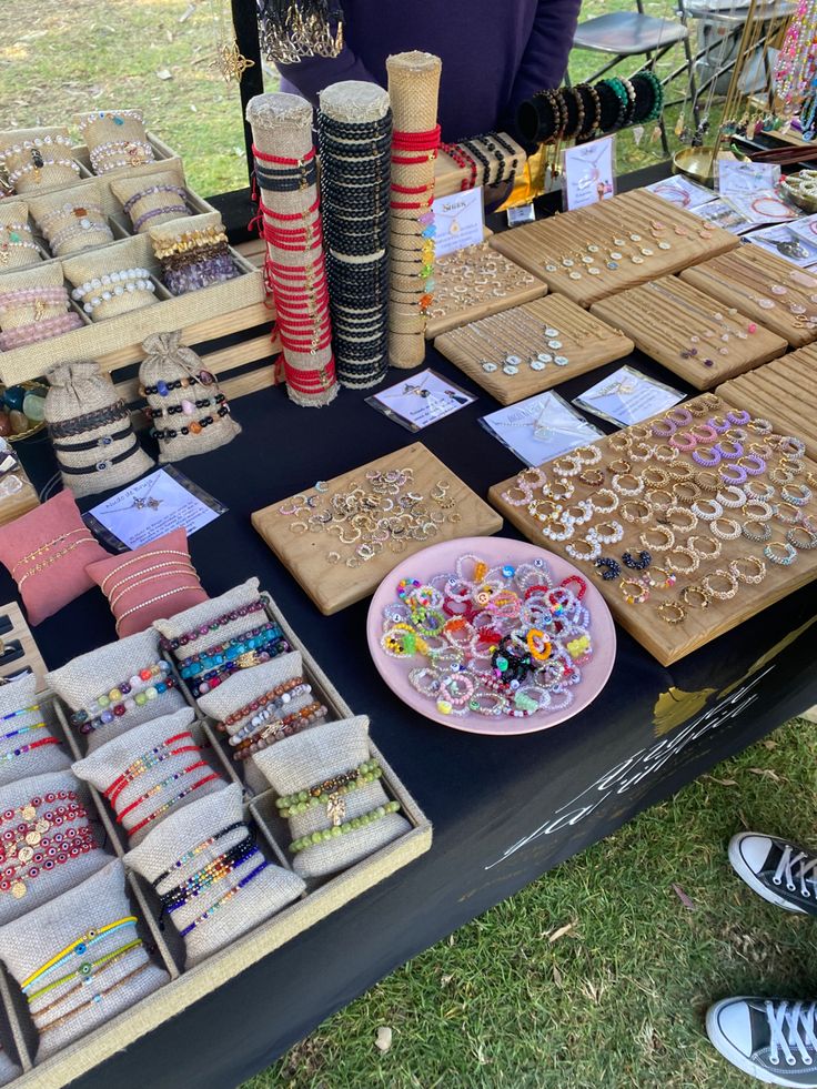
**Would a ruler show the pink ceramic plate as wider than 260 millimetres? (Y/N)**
N

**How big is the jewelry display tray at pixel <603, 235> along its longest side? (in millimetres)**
306 millimetres

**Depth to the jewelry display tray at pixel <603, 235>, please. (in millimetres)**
1299 millimetres

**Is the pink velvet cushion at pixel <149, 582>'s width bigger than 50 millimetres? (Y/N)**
Y

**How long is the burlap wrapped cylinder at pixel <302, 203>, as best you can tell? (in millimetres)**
281 millimetres

